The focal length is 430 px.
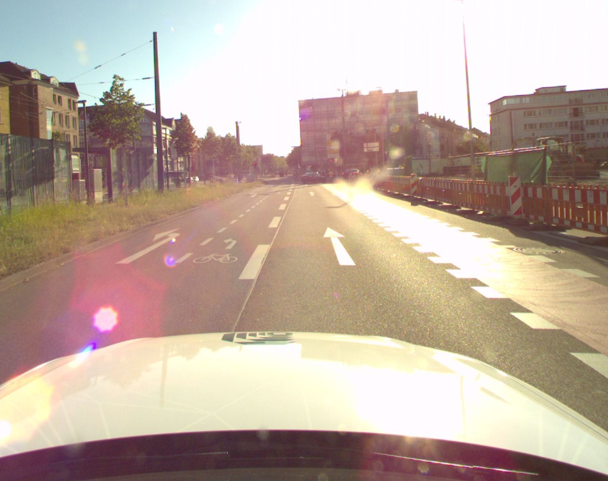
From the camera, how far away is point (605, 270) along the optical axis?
6.96 metres

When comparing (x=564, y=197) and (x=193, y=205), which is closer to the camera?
(x=564, y=197)

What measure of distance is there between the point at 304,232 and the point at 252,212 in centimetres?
628

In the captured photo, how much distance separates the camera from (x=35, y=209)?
12273mm

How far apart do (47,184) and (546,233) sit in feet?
49.9

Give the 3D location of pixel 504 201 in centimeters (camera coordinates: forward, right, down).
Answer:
(1343, 572, -121)

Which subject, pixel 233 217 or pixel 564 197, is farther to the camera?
pixel 233 217

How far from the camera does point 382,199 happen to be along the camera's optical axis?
2277cm

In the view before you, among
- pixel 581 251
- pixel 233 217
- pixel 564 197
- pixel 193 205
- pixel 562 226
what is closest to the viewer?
pixel 581 251

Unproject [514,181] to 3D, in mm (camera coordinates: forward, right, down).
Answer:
(12288, 5523, -1638)

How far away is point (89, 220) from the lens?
41.9ft

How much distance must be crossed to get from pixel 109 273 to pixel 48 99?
6780cm

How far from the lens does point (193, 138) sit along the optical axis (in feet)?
91.1

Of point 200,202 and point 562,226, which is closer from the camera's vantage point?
point 562,226

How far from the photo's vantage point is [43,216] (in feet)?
38.1

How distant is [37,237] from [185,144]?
18976 mm

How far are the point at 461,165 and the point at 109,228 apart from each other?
3717cm

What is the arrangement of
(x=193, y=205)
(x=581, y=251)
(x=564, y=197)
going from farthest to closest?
(x=193, y=205)
(x=564, y=197)
(x=581, y=251)

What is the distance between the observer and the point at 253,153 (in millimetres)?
66216

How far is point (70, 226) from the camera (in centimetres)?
1156

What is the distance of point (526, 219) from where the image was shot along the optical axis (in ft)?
40.8

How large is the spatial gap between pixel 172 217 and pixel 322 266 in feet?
30.4

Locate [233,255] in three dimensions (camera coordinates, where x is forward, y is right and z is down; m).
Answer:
(8.27, -1.39, 0.26)
